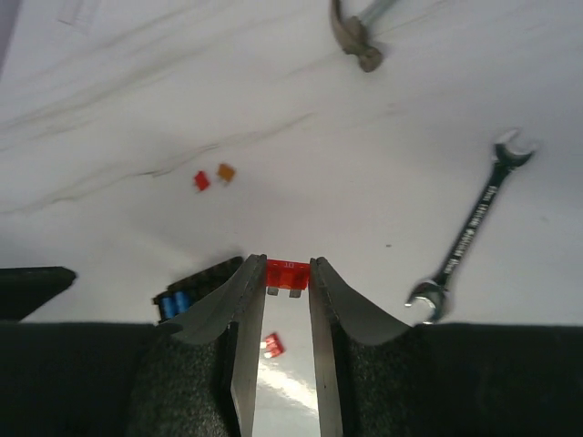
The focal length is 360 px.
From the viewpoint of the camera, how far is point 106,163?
440mm

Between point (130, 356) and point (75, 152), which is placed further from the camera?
point (75, 152)

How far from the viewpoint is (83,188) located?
0.454 meters

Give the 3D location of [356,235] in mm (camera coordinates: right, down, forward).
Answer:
(53, 12, 303)

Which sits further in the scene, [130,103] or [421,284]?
[130,103]

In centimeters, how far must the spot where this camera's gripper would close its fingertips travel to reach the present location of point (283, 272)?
0.4

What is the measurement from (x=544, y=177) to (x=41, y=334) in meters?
0.300

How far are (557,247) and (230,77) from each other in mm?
326

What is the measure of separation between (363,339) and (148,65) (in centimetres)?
45.4

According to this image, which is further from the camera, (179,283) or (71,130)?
(71,130)

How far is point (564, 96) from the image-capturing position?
0.251m

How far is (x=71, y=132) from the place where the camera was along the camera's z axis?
475 mm

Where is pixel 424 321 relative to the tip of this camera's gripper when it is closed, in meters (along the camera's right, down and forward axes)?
(0.106, 0.060, 0.126)

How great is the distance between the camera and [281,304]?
1.067ft

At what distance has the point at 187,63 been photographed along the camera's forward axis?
40.0 cm

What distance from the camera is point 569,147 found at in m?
0.247

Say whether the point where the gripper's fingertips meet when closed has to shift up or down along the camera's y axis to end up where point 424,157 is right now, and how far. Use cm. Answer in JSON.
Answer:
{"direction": "up", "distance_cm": 6.8}

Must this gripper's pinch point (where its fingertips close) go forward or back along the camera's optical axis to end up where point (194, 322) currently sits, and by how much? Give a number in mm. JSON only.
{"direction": "back", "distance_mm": 71}

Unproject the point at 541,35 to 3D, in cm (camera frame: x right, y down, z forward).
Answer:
(18.1, -13.6, 25.9)

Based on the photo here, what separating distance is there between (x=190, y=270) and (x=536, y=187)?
0.313 m

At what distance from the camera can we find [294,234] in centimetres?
32.6

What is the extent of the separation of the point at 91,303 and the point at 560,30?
1.721 ft

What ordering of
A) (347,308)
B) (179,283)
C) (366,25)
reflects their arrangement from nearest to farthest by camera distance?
(347,308), (366,25), (179,283)

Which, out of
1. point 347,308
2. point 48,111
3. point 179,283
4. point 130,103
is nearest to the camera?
point 347,308

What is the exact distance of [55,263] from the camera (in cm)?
46.3

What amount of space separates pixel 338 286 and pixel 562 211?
0.224 metres

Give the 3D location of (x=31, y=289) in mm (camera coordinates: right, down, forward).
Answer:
(-147, 38, 198)
